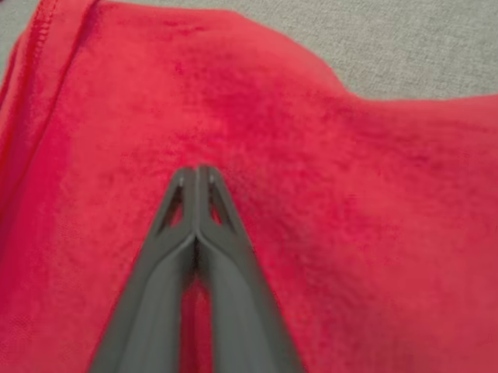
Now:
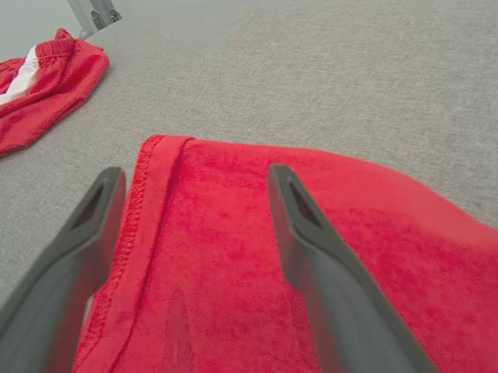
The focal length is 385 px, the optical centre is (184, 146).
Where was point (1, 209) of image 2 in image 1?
out of view
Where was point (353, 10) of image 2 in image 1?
out of view
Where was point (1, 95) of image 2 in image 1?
out of view
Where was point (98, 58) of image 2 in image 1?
out of view
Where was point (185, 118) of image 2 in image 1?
hidden
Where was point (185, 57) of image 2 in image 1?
out of view
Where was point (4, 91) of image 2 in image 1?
out of view
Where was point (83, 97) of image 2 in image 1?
out of view
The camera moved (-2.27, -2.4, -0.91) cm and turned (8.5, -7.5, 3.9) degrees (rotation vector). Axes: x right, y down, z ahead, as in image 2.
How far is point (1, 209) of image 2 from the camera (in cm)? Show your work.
Same point in image 1: out of view, so can't triangulate
Depth by eye ≈ 29.9 cm
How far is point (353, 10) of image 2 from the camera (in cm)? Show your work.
Same point in image 1: out of view, so can't triangulate
Depth by eye ≈ 33.6 cm
